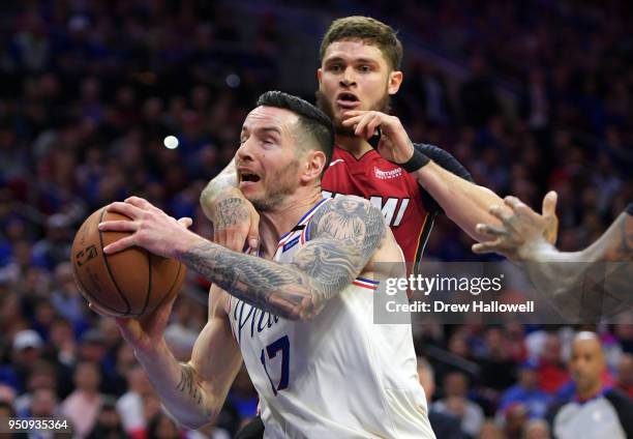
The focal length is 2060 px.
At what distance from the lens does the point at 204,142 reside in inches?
979

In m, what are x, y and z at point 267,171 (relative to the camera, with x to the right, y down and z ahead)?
(-0.20, -0.19, 8.21)

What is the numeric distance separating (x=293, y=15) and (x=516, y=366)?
591 inches

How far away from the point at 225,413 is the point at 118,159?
7.12 m

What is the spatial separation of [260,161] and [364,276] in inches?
28.2

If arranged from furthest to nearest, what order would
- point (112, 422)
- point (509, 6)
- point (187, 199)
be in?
point (509, 6) → point (187, 199) → point (112, 422)

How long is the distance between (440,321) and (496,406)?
91.9 inches

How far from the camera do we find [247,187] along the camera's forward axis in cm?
832

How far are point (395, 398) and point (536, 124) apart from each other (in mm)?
23015

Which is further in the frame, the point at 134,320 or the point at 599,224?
the point at 599,224

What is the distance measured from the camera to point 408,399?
7797 mm

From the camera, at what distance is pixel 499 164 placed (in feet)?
89.7

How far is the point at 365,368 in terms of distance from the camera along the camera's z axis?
25.2ft

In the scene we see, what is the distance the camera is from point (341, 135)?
31.8 ft

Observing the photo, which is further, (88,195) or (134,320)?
(88,195)

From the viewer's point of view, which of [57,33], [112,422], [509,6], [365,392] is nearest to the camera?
[365,392]

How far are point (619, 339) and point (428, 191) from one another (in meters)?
10.8

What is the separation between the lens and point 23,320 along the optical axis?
18344 millimetres

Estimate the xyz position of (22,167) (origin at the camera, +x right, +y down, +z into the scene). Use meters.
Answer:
(-3.38, -0.60, 23.62)

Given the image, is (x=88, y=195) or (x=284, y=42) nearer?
(x=88, y=195)

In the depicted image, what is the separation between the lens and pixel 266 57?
30437 mm

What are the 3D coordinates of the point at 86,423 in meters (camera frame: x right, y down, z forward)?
(-1.81, 1.61, 16.19)

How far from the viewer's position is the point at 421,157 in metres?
8.89
